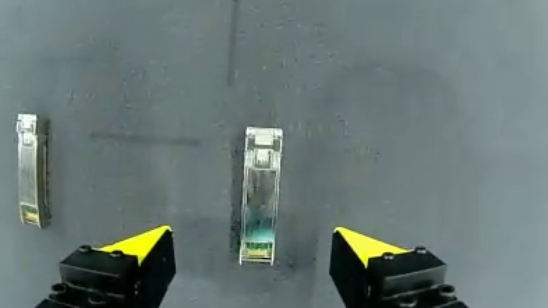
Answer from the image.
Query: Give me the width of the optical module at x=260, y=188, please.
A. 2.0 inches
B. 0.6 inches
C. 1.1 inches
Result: B
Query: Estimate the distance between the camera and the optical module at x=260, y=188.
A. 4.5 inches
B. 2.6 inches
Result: A
